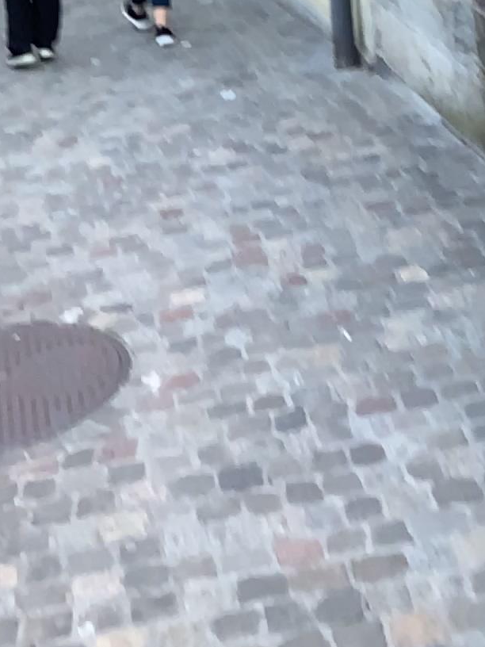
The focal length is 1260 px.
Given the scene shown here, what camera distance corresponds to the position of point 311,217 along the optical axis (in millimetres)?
4176

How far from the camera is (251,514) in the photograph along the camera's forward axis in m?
2.68

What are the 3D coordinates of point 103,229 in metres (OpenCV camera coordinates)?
(-0.48, -0.32, 4.37)

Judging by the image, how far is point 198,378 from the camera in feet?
10.8

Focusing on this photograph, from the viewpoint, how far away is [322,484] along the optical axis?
2738mm

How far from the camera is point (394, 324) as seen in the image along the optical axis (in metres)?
3.40

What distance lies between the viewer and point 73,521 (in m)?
2.74

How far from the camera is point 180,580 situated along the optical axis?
2.50 metres

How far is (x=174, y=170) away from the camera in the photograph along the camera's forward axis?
15.8 feet

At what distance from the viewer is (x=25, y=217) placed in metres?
4.59
